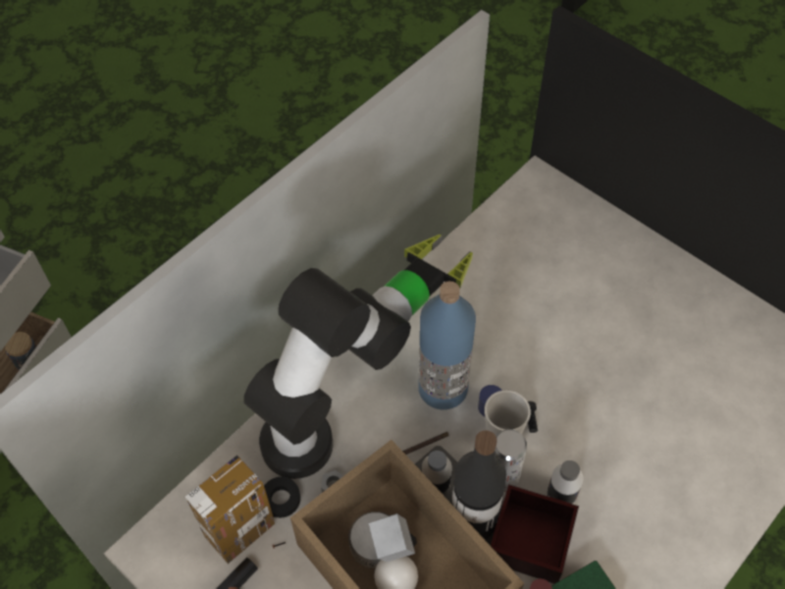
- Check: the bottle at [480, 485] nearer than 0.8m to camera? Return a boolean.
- false
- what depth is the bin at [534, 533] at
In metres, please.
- about 1.61m
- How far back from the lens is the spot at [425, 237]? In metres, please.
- about 2.28m
